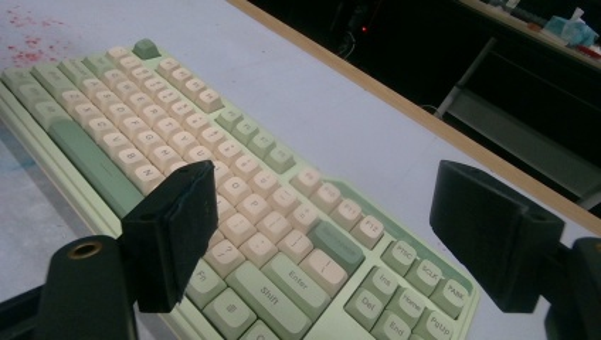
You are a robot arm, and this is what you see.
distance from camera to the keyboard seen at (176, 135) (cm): 23
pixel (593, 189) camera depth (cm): 135
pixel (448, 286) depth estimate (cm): 19
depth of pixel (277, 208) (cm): 21
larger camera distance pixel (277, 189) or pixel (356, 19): pixel (356, 19)
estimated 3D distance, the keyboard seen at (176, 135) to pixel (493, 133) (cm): 164
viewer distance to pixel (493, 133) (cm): 149
